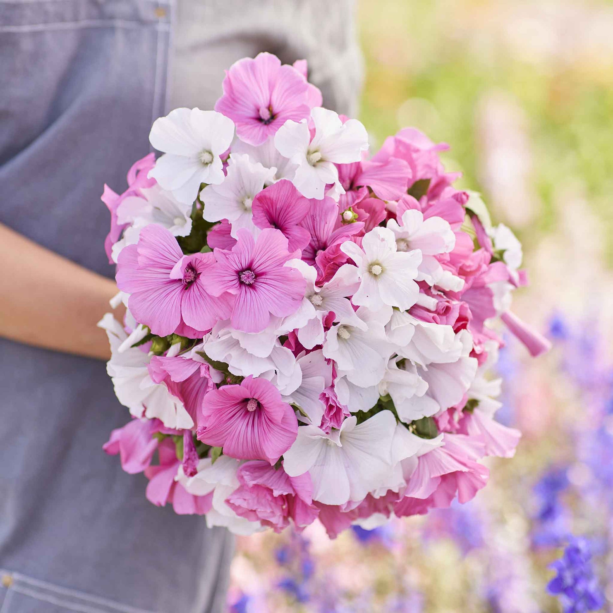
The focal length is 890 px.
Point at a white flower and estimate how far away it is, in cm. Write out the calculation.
Pixel: (140, 381)
Edges: (98, 322), (173, 426)
Span in the image = sqrt((173 - 98)^2 + (426 - 322)^2) = 128 px
Physical span: about 8.9 cm
Depth = focal length * physical span / span in the image = 890 * 8.9 / 128 = 61.9 cm
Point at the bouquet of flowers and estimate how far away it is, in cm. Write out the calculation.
Pixel: (305, 314)
Edges: (228, 71), (379, 520)
Span in the image = sqrt((379 - 228)^2 + (520 - 71)^2) = 474 px
Physical span: about 31.1 cm
Depth = focal length * physical span / span in the image = 890 * 31.1 / 474 = 58.4 cm
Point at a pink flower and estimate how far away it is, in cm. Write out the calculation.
Pixel: (167, 283)
Edges: (130, 244), (210, 328)
Span in the image = sqrt((210 - 130)^2 + (328 - 244)^2) = 116 px
Physical span: about 7.3 cm
Depth = focal length * physical span / span in the image = 890 * 7.3 / 116 = 56.0 cm
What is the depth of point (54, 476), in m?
0.83
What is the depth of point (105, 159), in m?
0.79
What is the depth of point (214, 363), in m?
0.57
